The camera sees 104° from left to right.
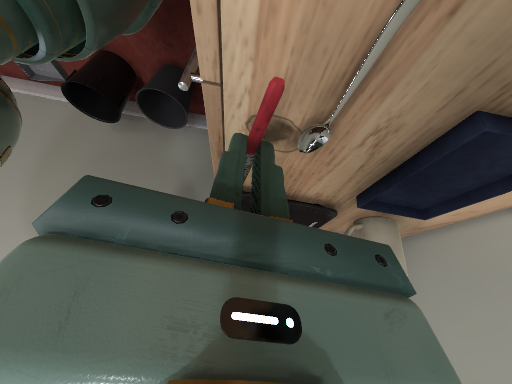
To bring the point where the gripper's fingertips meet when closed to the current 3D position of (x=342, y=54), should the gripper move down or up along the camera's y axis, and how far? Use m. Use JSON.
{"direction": "up", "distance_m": 0.062}

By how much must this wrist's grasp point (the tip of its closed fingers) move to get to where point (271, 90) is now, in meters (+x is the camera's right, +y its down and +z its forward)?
(0.012, -0.019, -0.048)

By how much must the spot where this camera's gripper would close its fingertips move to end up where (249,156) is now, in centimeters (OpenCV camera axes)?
(-0.1, 0.4, 0.7)

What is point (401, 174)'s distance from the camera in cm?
22.5

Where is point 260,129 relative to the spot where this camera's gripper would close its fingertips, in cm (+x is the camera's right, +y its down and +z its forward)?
(0.7, -0.7, -2.3)

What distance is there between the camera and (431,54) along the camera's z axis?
0.130 meters

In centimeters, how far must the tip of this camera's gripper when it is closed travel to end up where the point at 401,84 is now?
12.2

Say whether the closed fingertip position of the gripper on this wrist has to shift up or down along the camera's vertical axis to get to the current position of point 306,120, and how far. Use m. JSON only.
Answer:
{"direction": "up", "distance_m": 0.037}

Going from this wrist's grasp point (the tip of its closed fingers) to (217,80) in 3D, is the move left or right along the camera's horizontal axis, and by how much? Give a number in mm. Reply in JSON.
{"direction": "left", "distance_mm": 29}

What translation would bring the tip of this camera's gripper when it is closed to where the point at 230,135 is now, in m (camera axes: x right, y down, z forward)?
(-0.025, -0.032, 0.078)

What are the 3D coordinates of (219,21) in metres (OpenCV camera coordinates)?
(-0.024, -0.114, 0.134)

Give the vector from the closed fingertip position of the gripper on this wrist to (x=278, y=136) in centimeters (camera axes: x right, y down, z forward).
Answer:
(2.8, -2.8, 6.8)

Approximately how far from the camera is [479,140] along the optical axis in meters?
0.181

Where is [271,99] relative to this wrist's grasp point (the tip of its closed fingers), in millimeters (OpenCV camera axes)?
(12, -17, -44)

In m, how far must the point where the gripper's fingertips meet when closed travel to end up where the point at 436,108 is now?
0.155

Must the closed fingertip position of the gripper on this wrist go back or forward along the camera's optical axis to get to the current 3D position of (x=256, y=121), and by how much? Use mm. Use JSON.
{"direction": "back", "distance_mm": 28}

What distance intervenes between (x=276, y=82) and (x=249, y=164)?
78 millimetres

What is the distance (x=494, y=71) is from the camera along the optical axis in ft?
0.437
